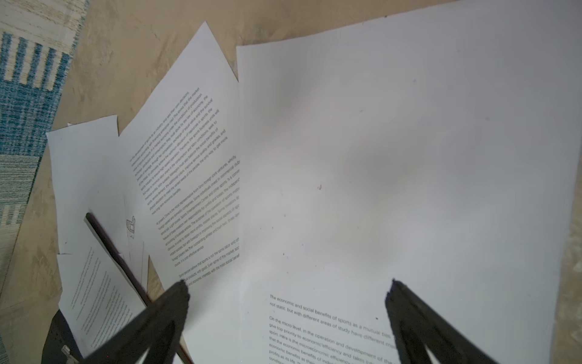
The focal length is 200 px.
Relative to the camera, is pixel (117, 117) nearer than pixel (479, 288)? No
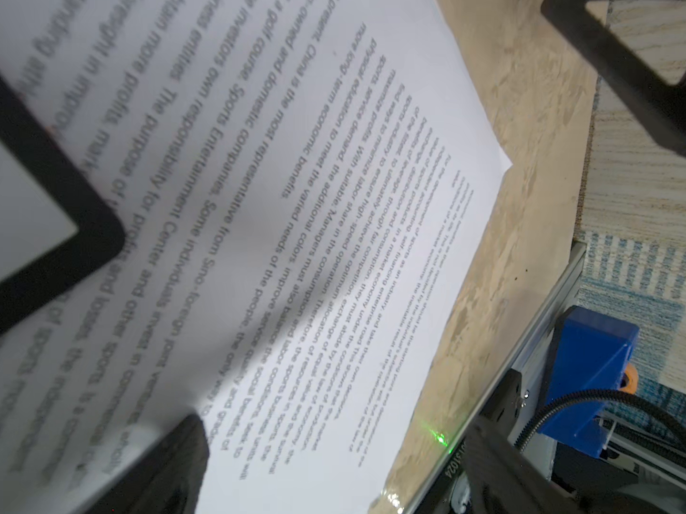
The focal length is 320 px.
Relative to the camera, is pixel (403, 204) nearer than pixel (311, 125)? No
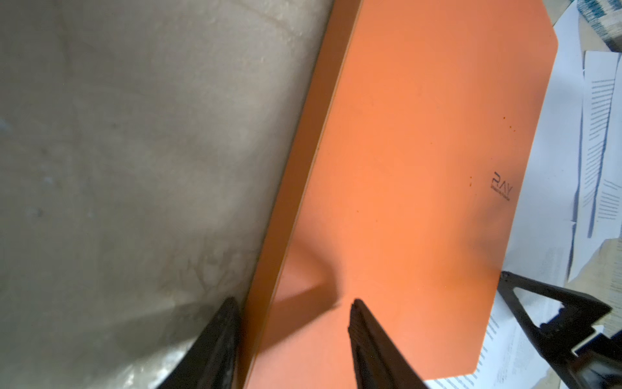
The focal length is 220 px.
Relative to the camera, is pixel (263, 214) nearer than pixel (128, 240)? No
